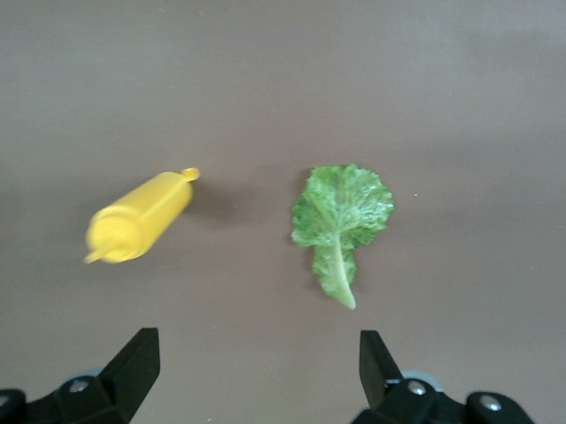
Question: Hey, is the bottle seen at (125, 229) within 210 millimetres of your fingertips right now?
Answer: Yep.

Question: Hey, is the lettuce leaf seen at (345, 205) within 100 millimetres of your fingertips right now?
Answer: Nope.

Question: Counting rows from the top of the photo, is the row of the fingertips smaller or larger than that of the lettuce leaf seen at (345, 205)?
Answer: Larger.

